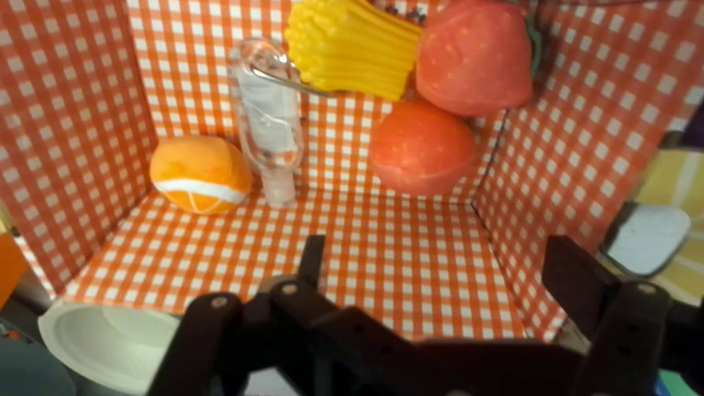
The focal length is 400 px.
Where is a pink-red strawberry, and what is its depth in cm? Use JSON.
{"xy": [473, 57], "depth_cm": 16.8}
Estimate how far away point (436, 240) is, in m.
0.251
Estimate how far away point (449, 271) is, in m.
0.236
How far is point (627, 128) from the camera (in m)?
0.149
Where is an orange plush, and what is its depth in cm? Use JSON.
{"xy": [201, 175], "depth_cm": 22.3}
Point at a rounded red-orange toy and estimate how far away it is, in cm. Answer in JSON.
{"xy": [423, 148], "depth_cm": 20.0}
